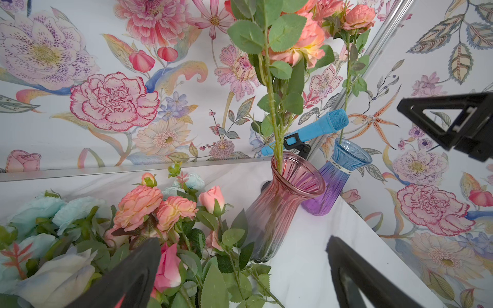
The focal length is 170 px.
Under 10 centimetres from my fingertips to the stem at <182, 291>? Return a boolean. false
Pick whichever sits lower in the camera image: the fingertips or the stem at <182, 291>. In the camera image, the stem at <182, 291> appears lower than the fingertips.
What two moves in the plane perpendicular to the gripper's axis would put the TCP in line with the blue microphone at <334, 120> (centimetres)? Move 20.2 centimetres to the right and 3.0 centimetres down.
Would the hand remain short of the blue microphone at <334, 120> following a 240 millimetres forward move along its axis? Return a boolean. true
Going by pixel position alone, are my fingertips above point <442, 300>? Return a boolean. True.
